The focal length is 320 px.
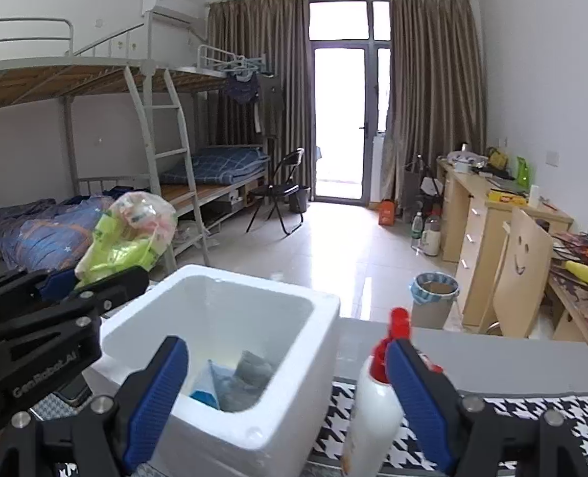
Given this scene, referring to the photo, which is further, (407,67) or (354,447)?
(407,67)

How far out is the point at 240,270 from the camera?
7.160 ft

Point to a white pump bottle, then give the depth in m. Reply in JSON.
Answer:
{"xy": [375, 426], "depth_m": 0.187}

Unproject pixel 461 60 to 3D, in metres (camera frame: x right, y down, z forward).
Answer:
(1.789, -1.934, 2.603)

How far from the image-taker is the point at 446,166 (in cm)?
244.2

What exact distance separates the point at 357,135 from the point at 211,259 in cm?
222.4

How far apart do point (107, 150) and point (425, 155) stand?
316.9 cm

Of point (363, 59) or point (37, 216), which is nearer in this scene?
point (37, 216)

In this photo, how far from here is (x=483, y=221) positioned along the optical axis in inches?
53.85

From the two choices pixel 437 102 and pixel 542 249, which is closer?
pixel 542 249

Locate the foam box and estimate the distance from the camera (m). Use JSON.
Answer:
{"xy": [322, 319], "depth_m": 0.242}

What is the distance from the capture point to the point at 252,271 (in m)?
2.18

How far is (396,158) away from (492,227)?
6.701 feet

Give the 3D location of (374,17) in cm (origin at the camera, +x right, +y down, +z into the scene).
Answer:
(92.8, -256.5, 285.9)

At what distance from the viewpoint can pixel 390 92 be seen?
3.03m

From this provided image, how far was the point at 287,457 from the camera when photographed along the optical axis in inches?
6.99

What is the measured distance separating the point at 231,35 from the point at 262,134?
145.6cm

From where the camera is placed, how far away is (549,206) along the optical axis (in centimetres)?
133.8

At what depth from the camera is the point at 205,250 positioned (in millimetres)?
2120
